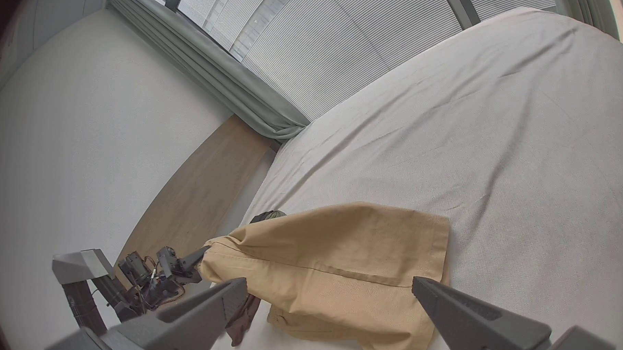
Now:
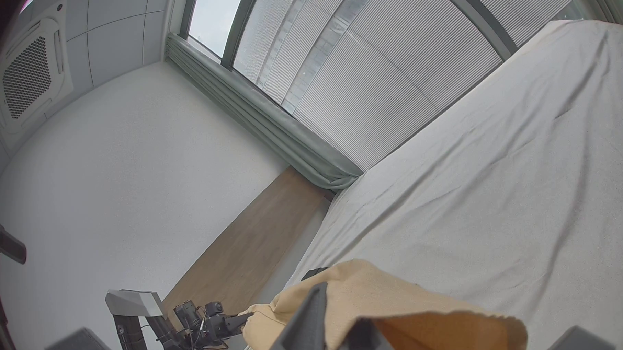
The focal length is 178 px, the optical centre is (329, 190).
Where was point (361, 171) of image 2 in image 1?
[308, 121]
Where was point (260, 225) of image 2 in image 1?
[203, 177]
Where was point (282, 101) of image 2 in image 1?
[230, 48]
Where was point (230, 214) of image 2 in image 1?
[170, 168]
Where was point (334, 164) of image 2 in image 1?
[280, 112]
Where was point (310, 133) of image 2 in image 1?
[257, 79]
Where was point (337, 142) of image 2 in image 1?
[284, 90]
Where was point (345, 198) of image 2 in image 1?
[291, 147]
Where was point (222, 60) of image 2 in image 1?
[167, 1]
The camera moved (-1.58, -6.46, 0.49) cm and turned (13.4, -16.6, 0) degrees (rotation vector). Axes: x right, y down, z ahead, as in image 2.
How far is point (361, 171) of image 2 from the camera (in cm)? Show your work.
Match in image 1: (308, 121)
Lens distortion: small
Corrected for the turn = (308, 121) rotated by (-13.4, 16.6, 0) degrees = (360, 166)
Shift in y = 166 - 171 = -5 px, too small to triangulate
Depth ~ 144.1 cm
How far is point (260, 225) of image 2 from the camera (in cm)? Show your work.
Match in image 1: (203, 177)
Lens distortion: too large to triangulate
Depth ~ 111.1 cm
